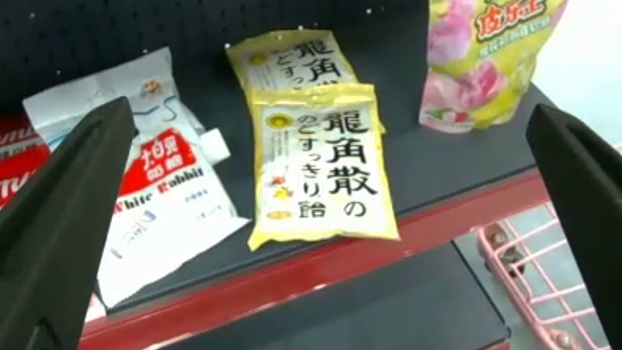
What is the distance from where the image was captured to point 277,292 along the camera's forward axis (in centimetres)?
47.0

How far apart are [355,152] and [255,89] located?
0.454 ft

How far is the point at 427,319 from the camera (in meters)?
0.833

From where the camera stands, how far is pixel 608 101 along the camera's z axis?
1.354 metres

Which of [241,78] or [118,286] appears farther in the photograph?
[241,78]

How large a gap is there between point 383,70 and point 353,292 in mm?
402

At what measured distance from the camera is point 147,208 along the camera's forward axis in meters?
0.447

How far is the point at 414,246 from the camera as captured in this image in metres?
0.514

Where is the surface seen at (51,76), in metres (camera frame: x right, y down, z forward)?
(-0.287, -0.108, 0.553)

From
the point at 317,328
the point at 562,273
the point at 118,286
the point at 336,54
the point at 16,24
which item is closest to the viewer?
the point at 118,286

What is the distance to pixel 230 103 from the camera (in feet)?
1.865

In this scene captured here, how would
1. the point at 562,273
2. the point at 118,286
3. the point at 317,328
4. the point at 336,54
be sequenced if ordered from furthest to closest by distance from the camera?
the point at 562,273 → the point at 317,328 → the point at 336,54 → the point at 118,286

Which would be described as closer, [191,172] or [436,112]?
[191,172]

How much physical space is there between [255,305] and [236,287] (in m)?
0.032

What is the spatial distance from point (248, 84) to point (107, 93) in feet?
0.488

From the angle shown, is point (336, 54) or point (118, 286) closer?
point (118, 286)

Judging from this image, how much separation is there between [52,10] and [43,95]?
0.317 ft

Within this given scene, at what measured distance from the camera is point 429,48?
484 mm

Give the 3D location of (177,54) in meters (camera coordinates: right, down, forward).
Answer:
(-0.159, -0.142, 0.597)

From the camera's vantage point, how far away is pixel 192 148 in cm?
47.7

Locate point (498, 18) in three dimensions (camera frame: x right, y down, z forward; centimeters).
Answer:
(17.3, -14.5, 47.6)

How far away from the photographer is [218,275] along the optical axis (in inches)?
17.57

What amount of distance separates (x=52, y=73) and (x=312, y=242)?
343 mm
